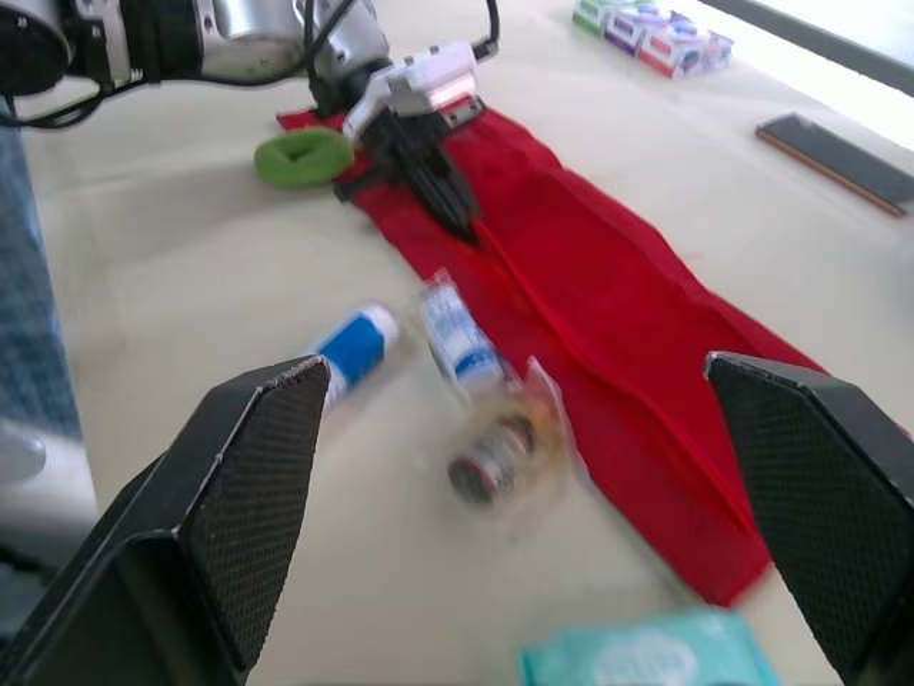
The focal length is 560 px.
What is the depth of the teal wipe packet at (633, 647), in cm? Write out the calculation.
Actual span ≈ 9.2 cm
Opposite edges: (530, 647), (760, 647)
Span in the image = 760 − 530 = 230 px
Distance from the camera = focal length × actual span / span in the image = 560 × 9.2 / 230 = 22.4 cm
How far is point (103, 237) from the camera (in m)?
0.37
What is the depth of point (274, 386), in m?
0.08
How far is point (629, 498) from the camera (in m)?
0.27
